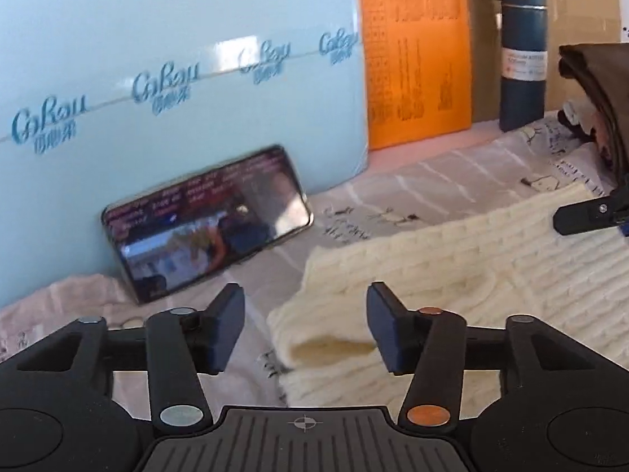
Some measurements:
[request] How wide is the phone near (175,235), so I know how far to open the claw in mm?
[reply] 73
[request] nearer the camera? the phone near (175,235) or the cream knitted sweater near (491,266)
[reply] cream knitted sweater
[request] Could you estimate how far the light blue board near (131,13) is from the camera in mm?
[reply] 248
